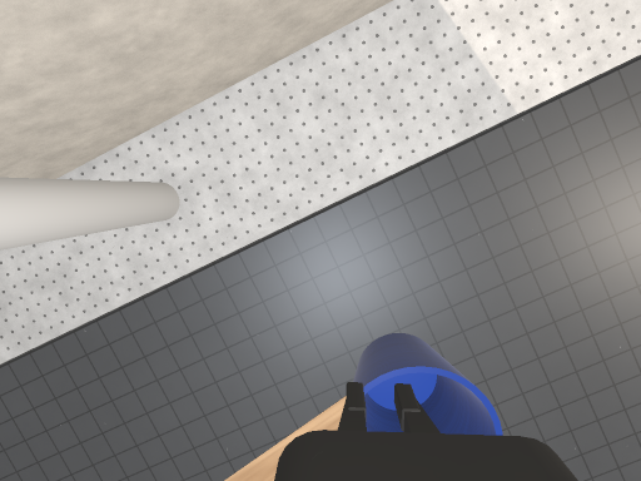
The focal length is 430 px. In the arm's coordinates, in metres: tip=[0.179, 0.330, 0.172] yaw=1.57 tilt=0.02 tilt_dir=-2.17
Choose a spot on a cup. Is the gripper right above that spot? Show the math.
Cup: at (427, 387)
Going straight down, the gripper lands at: (363, 304)
Offset right in the image ≈ 0.041 m
Offset up in the image ≈ -0.052 m
Image right, in the arm's axes = (cos(yaw), sin(yaw)) = (cos(1.57), sin(1.57)) = (0.001, 1.000)
Image up, in the arm's axes = (-sin(yaw), cos(yaw)) = (-1.000, 0.001)
Move = offset right × image right + offset up × image up = 0.041 × (0.001, 1.000) + (-0.052) × (-1.000, 0.001) = (0.052, 0.041) m
Goal = tip + move = (0.179, 0.330) + (0.052, 0.041) = (0.231, 0.371) m
Distance to move = √(0.052² + 0.041²) = 0.066 m
Lined up (within 0.02 m)? 0.066 ≥ 0.02, so no
